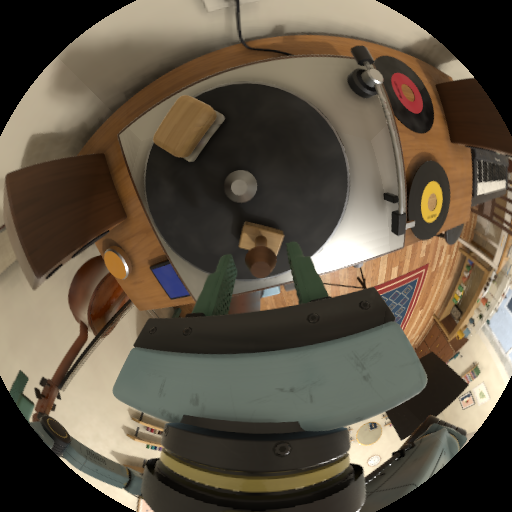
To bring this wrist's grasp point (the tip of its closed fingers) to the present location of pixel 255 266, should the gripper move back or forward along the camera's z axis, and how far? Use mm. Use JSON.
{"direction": "back", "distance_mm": 19}

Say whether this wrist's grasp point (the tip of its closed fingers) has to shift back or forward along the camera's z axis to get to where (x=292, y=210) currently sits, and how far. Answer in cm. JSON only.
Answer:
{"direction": "forward", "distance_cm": 2.7}

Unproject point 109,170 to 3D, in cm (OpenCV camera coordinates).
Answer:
(-27.8, -16.2, 20.8)

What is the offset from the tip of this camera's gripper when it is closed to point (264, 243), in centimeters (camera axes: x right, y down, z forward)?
(0.4, -1.4, 1.4)

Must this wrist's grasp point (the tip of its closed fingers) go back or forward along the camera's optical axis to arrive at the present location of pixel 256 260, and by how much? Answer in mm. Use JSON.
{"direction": "back", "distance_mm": 20}

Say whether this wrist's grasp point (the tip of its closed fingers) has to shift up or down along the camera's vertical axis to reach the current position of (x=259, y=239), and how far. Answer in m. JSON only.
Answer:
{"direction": "up", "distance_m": 0.019}

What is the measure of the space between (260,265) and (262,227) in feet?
0.20

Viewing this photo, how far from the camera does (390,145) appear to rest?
0.14m

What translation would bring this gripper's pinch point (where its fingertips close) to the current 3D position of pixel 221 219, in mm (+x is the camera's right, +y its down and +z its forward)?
(-43, -43, 34)

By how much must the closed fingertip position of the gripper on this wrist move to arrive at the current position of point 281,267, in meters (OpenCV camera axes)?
(0.028, 0.013, 0.063)

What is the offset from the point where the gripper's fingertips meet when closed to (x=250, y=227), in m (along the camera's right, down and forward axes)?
(-0.010, -0.032, 0.024)

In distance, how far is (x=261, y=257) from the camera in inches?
5.27

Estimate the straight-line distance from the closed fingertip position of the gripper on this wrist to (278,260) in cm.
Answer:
6.3

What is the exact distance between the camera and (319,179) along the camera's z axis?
0.528 feet

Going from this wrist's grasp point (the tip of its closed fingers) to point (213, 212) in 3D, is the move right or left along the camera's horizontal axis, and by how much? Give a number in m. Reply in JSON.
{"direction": "left", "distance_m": 0.052}

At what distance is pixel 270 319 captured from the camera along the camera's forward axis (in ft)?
0.20

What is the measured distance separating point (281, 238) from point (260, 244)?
0.102 feet

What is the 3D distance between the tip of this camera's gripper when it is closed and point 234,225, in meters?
0.06

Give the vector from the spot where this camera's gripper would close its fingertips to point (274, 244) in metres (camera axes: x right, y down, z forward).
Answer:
(0.016, -0.014, 0.033)
